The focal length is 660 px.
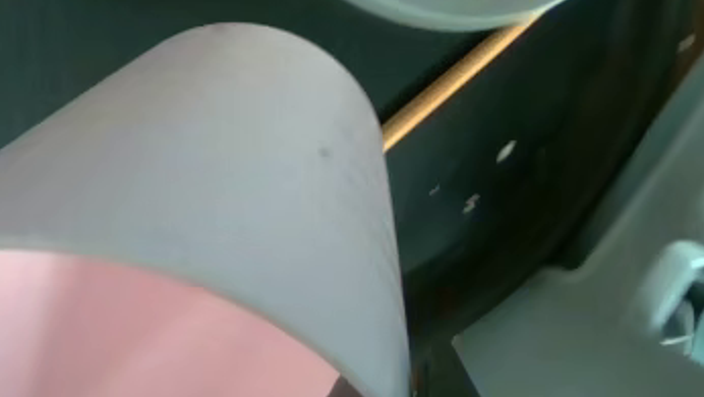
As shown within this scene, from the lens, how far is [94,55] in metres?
0.19

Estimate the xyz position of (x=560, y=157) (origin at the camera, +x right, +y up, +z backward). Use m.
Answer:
(0.086, 0.017, -0.267)

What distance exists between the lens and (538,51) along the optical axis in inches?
9.92

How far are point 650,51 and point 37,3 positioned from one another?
225 millimetres

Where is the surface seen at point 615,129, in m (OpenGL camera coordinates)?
(0.110, 0.029, -0.266)

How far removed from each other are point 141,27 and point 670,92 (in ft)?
0.70

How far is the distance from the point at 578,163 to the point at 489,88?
5.3cm

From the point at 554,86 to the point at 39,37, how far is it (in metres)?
0.18

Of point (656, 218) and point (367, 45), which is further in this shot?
point (656, 218)

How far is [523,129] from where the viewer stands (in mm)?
260

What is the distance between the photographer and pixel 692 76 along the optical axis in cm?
26.9

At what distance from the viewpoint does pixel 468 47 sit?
239mm

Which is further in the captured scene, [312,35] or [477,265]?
[477,265]

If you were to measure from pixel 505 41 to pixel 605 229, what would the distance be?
0.08 metres

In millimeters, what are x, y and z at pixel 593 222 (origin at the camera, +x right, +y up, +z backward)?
(97, -10, -263)

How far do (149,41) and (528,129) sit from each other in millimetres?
147

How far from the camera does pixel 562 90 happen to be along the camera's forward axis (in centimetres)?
26.2

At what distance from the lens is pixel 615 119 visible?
26.6 centimetres

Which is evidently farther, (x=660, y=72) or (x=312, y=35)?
(x=660, y=72)

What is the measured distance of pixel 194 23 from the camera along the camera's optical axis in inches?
7.82

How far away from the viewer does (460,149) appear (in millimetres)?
250
